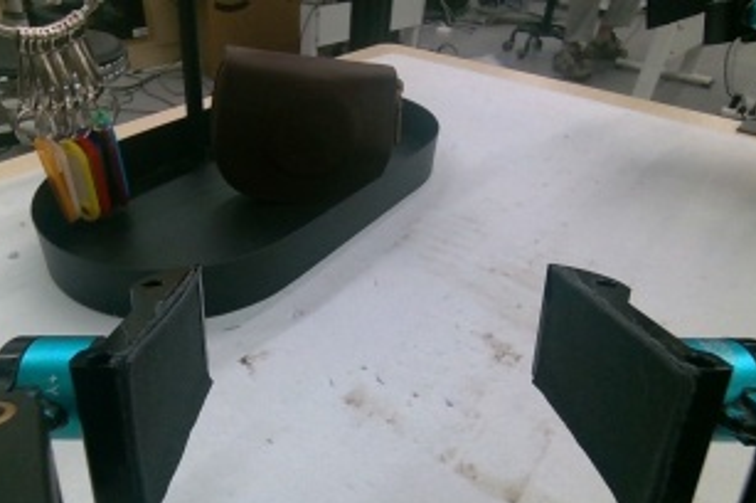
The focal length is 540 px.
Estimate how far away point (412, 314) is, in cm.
26.5
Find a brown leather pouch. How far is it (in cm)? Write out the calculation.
Location: (304, 109)
Opposite edges: (213, 119), (394, 140)
Apparent span = √((394 − 213)² + (140 − 119)²) = 182 px
Real span ≈ 10.8 cm
Depth = focal length × real span / apparent span = 540 × 10.8 / 182 = 32.0 cm
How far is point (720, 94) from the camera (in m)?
2.578
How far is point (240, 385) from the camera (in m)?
0.223
